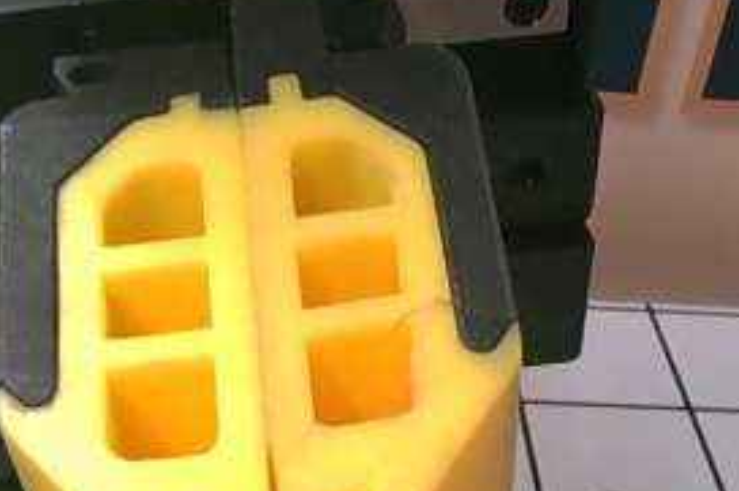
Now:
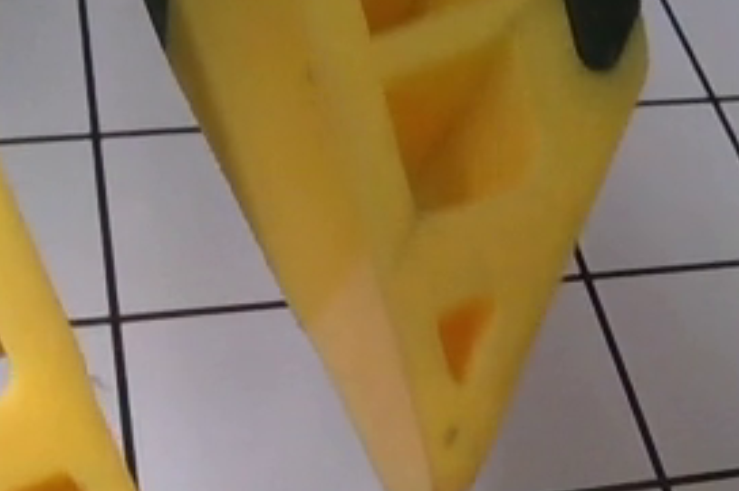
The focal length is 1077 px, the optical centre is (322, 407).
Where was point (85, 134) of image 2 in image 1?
out of view
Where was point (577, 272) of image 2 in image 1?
out of view
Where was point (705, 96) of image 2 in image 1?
out of view
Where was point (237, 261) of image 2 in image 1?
out of view
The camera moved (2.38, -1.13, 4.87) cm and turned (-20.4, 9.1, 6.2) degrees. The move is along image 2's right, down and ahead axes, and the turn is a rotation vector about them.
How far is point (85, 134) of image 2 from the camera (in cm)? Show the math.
In image 1: out of view, so can't triangulate
Depth by eye ≈ 47.4 cm
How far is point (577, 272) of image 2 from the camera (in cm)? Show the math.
In image 1: out of view, so can't triangulate
Depth by eye ≈ 46.3 cm
